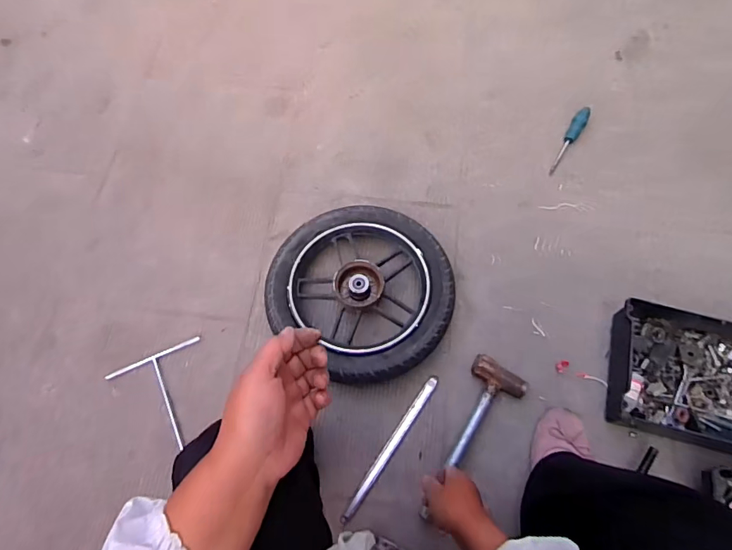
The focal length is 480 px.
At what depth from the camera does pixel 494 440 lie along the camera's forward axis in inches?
33.11

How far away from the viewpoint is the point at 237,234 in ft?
3.294

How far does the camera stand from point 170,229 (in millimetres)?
1003

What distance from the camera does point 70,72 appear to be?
117.8cm

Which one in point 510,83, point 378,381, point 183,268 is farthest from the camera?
point 510,83

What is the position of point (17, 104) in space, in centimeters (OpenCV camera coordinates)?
(-83.6, -40.9, 116.0)

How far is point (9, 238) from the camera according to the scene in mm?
996

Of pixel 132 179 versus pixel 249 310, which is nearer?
pixel 249 310

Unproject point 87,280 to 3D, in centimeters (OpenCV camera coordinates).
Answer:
(-55.2, 1.1, 95.9)

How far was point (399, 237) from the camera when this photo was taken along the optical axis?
3.048 feet

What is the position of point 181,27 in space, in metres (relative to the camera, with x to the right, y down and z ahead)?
(-0.474, -0.636, 1.242)

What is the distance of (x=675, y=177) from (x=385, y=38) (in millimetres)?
736

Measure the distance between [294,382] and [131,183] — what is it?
2.622 feet

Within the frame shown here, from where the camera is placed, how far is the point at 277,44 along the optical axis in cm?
122.2

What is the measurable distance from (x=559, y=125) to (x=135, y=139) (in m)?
0.944

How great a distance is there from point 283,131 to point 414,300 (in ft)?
1.649

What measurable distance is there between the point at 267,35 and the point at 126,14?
37.2 centimetres

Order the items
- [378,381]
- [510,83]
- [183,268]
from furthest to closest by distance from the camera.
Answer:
[510,83], [183,268], [378,381]

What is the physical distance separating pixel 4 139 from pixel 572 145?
1.282 m

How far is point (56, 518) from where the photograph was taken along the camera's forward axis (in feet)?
2.579

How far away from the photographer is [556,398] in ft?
2.805

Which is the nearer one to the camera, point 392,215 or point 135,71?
point 392,215

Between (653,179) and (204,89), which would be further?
(204,89)
